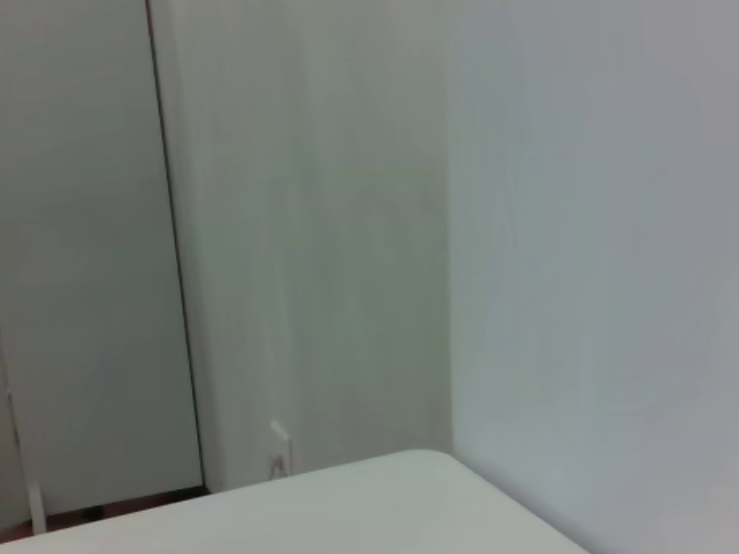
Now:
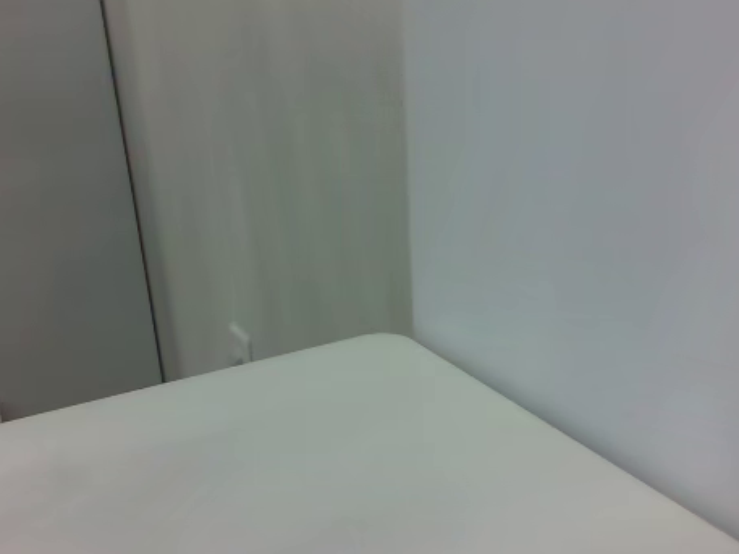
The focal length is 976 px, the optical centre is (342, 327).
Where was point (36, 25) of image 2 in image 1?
[98, 131]
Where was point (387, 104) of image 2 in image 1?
[429, 222]
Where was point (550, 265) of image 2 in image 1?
[584, 396]
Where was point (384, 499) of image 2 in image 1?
out of view
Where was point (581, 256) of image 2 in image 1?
[614, 389]
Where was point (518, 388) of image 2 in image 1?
[553, 512]
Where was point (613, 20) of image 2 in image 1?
[643, 174]
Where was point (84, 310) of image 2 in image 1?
[129, 403]
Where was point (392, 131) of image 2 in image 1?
[434, 248]
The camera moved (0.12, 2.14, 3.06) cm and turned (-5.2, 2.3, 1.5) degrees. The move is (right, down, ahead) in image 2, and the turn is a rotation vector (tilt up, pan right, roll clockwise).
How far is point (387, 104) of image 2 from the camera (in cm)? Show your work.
Same point in image 1: (429, 222)
Lens distortion: small
With the camera's turn undone = (429, 222) rotated by (5.2, -2.3, -1.5) degrees = (387, 130)
Parallax in y = 130 - 104 = 26 px
Pixels from centre = 130 - 327 = -197 px
Depth = (focal length * move down - pixels from centre * move ahead) / parallax = (976 * 2.14 - (-197) * 3.06) / 26 = (2088.64 - (-602.82)) / 26 = 2691.46 / 26 = 103.5 cm
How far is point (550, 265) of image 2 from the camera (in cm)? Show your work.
Same point in image 1: (584, 396)
Lens distortion: small
With the camera's turn undone = (584, 396) rotated by (5.2, -2.3, -1.5) degrees = (543, 301)
Parallax in y = 301 - 265 = 36 px
Pixels from centre = 301 - 327 = -26 px
Depth = (focal length * move down - pixels from centre * move ahead) / parallax = (976 * 2.14 - (-26) * 3.06) / 36 = (2088.64 - (-79.56)) / 36 = 2168.2 / 36 = 60.2 cm
